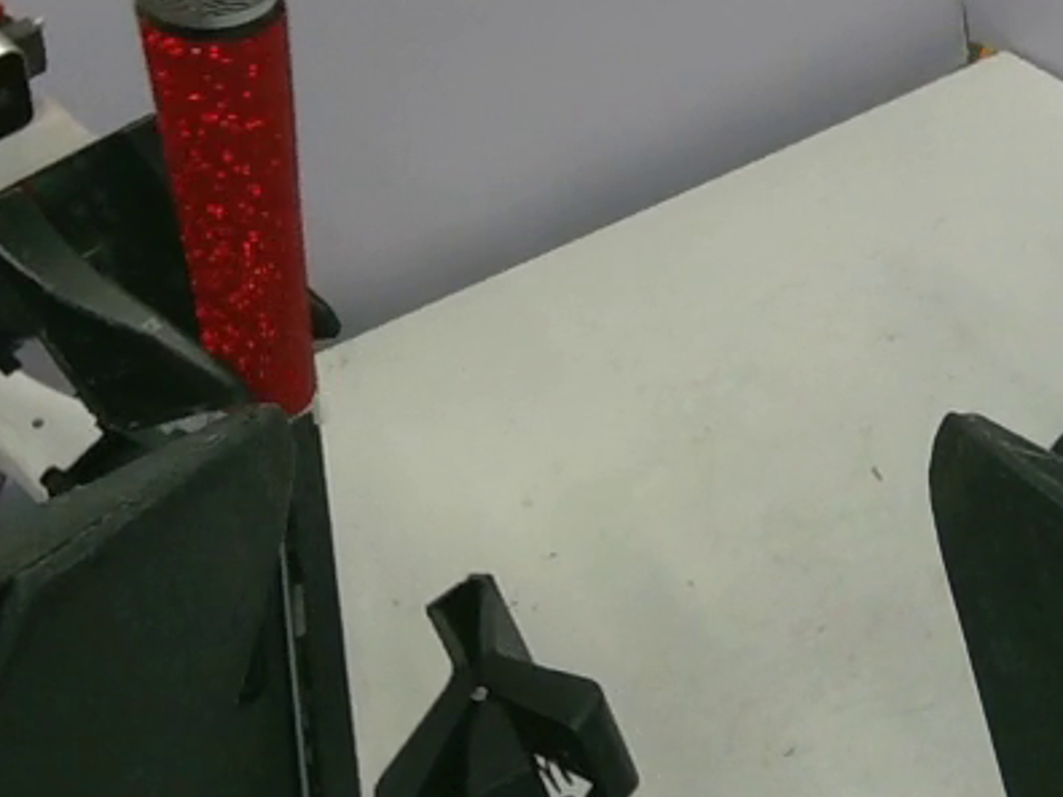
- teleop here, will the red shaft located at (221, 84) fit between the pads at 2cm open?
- No
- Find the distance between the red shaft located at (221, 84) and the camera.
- 28.9cm
